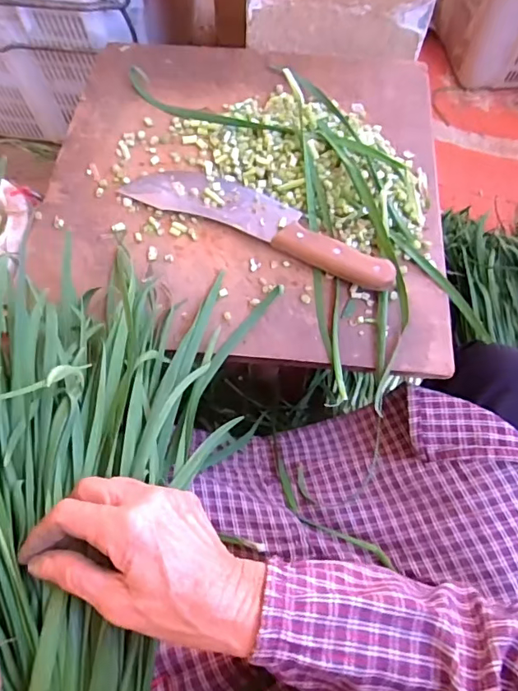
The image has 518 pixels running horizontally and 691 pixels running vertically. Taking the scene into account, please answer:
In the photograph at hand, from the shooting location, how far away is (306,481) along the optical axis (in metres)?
0.484

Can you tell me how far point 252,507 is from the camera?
44.1 cm

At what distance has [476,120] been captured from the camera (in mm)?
1117

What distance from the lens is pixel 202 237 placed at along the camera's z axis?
1.640 feet

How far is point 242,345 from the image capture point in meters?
0.449

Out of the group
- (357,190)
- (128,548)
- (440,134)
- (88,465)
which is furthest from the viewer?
(440,134)

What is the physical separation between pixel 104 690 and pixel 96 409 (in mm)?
177

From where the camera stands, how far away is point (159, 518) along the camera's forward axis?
28.1 centimetres

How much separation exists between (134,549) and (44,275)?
0.303 metres

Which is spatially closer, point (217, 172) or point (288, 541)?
point (288, 541)

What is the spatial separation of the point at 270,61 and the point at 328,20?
16.9 centimetres

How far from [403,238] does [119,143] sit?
1.098 ft

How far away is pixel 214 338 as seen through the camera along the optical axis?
44.4 cm

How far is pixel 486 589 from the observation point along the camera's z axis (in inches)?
15.28

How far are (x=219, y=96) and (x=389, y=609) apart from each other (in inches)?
22.28

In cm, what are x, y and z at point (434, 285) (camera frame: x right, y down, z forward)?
(17.3, -5.9, 47.5)

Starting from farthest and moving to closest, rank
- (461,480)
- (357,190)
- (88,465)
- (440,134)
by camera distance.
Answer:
(440,134), (357,190), (461,480), (88,465)

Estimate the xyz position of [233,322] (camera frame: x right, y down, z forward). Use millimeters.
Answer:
(-24, -22, 456)

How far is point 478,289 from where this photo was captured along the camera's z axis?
0.760m

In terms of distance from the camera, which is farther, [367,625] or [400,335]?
[400,335]

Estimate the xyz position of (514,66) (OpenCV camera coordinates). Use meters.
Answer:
(0.586, -0.641, 1.106)

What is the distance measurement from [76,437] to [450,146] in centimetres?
105.6

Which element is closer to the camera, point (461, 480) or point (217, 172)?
point (461, 480)
